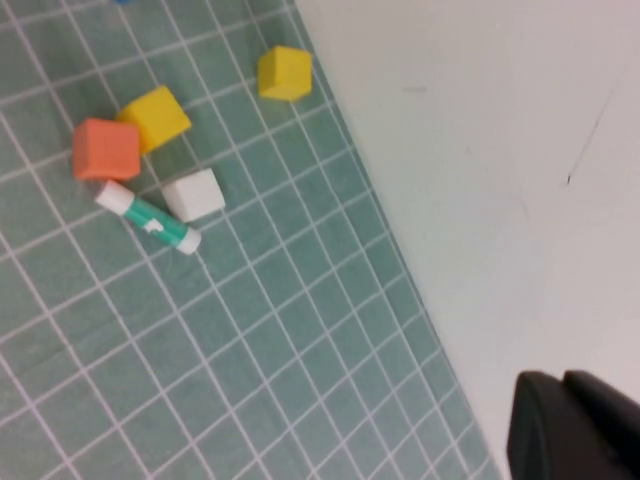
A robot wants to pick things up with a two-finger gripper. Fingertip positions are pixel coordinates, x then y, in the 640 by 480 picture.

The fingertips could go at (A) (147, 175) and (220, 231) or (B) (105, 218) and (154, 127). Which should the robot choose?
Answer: A

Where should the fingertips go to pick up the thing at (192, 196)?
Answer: [[146, 245], [199, 161]]

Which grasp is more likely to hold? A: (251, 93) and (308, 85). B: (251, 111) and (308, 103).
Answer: A

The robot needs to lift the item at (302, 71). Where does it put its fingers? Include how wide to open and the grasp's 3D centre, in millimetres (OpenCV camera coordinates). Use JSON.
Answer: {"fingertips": [[277, 116], [280, 39]], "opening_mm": 75, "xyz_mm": [-32, -159, 563]}

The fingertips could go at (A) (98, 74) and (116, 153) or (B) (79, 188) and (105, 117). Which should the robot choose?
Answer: B

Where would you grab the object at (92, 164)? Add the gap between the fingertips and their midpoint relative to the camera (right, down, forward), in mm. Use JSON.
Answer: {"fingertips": [[71, 109], [135, 193]], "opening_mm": 74, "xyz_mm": [-155, -71, 453]}

